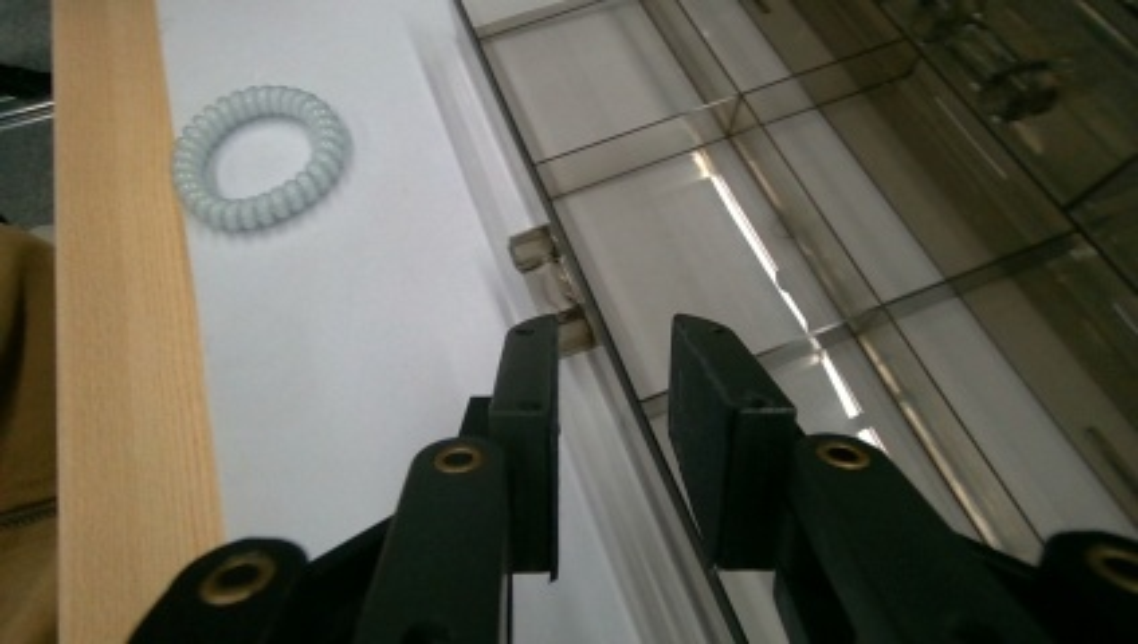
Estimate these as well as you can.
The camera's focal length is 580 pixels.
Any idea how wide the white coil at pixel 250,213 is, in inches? Best guess: 2.0 in.
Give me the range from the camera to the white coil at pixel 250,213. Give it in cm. About 17.0 cm from the camera.
